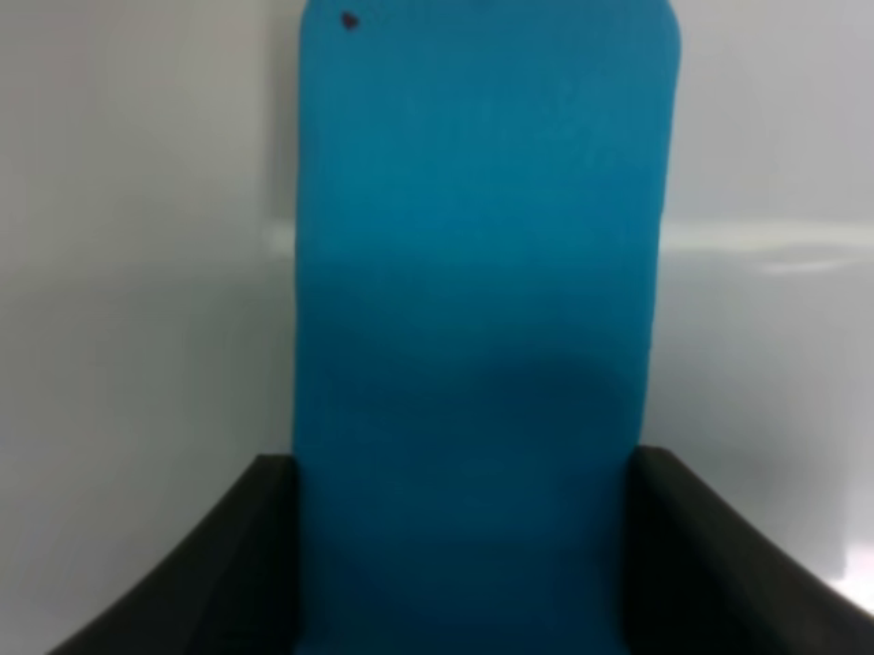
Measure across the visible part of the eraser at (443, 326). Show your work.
Actual size: about 4.7 cm
Opposite edges: (296, 325), (650, 329)
Size in pixels = sqrt((650 - 296)^2 + (329 - 325)^2) = 354 px
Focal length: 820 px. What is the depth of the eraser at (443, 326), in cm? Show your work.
Depth = focal length * actual size / size in pixels = 820 * 4.7 / 354 = 10.9 cm
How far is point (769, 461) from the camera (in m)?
0.123
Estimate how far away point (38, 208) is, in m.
0.127
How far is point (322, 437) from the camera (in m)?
0.110
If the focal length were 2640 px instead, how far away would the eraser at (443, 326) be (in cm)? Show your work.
Depth = focal length * actual size / size in pixels = 2640 * 4.7 / 354 = 35.1 cm
